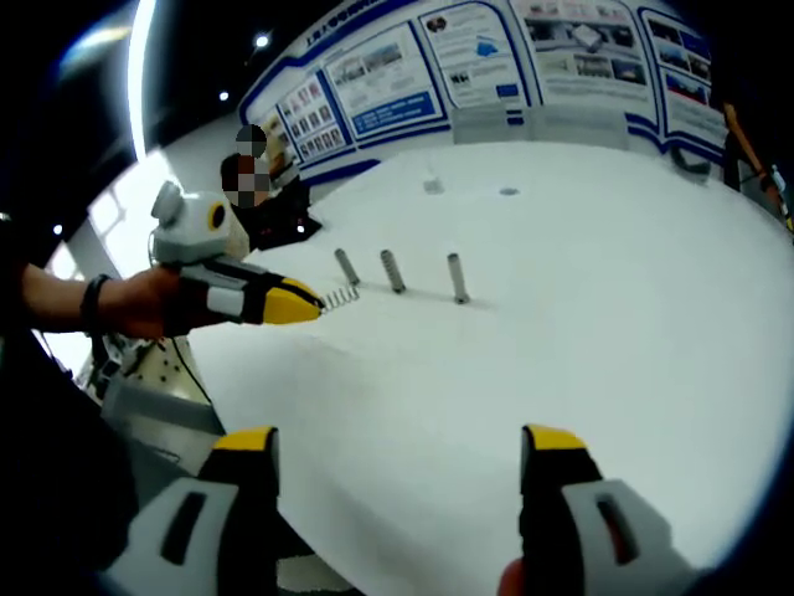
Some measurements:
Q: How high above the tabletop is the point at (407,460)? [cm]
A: 0.0 cm
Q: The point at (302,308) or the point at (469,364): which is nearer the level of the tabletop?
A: The point at (469,364)
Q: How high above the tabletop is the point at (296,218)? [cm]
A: 5.1 cm
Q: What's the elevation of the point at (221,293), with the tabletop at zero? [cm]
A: 13.6 cm
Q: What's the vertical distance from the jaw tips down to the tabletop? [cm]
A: 6.9 cm
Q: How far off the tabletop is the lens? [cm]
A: 19.4 cm
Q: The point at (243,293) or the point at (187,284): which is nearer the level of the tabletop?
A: The point at (243,293)
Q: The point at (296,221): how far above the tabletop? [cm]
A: 4.5 cm
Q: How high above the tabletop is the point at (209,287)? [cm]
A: 14.5 cm
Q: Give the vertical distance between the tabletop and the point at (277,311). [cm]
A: 9.7 cm
